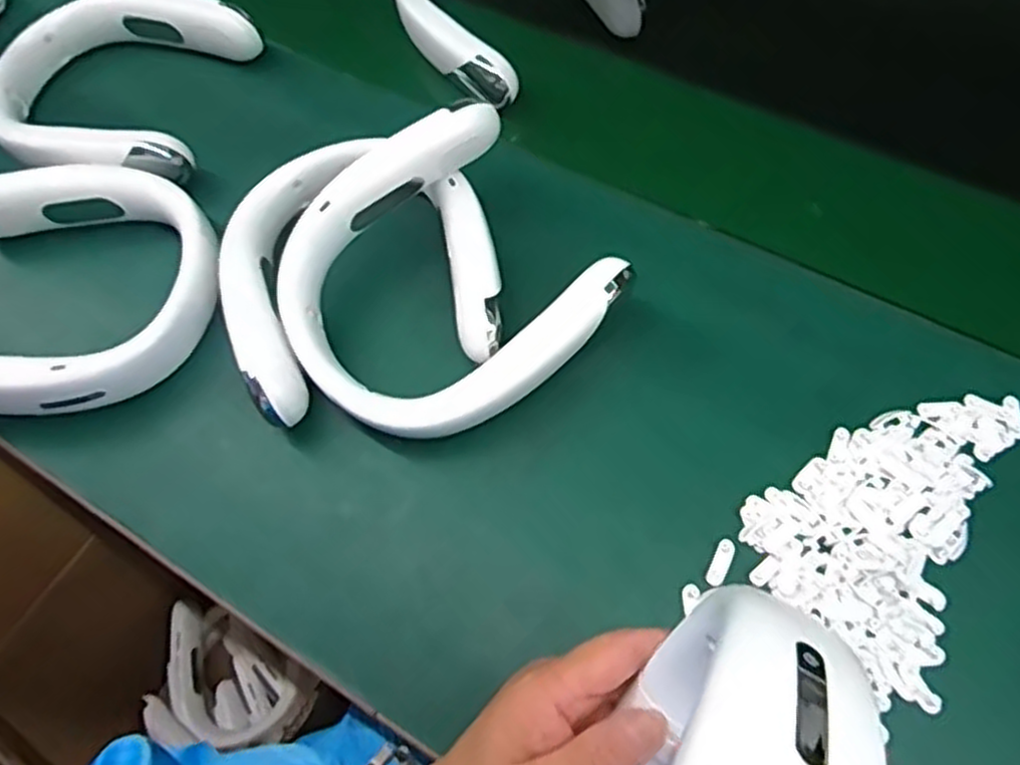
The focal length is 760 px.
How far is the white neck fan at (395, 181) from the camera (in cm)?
50.6
